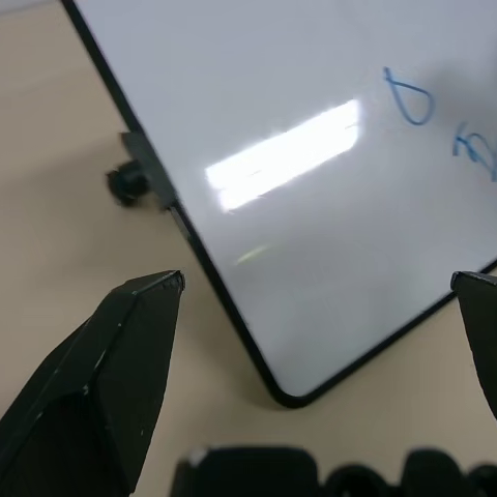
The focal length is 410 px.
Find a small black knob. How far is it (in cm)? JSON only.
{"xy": [126, 183], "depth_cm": 15.6}
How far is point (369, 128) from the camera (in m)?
0.194
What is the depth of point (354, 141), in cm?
19.1
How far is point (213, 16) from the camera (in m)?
0.174
